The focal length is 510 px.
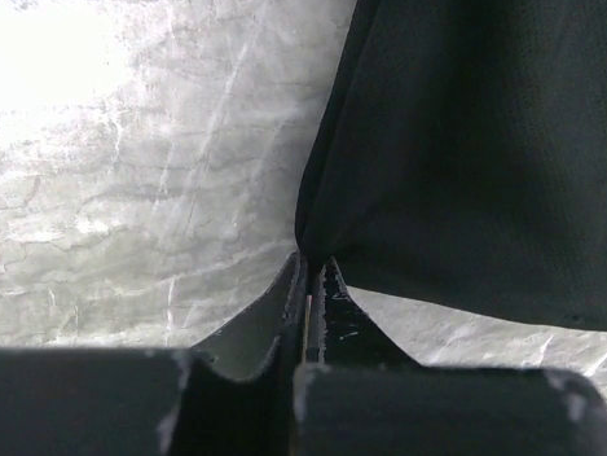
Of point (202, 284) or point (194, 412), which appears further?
point (202, 284)

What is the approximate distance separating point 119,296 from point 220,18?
8.3cm

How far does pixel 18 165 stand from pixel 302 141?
0.221 feet

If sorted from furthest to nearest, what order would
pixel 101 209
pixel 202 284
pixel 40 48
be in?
pixel 202 284
pixel 101 209
pixel 40 48

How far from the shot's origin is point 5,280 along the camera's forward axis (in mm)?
139

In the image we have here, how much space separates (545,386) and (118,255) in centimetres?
12.7

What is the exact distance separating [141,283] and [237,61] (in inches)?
2.74

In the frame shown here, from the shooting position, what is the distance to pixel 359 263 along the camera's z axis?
6.05 inches

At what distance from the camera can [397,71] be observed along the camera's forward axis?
0.12 metres

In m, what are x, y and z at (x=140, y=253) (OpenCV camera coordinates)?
(-0.044, 0.007, 0.142)

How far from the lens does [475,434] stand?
0.03 meters

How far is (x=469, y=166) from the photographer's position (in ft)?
0.45

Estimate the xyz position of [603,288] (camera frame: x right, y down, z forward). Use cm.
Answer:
(10.4, 2.1, 17.0)

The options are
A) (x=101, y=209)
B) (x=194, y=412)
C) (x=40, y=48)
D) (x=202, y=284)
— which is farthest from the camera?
(x=202, y=284)

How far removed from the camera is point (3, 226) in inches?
5.11

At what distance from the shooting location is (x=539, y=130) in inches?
5.07

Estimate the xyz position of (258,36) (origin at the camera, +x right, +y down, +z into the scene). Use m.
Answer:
(-0.010, -0.043, 0.113)

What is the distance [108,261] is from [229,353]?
0.250ft

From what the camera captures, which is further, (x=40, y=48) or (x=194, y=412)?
(x=40, y=48)

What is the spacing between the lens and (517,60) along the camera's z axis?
117 millimetres

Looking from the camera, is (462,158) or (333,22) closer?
(333,22)

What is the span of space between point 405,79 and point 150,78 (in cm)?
6.1

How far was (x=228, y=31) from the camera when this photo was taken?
0.365 ft
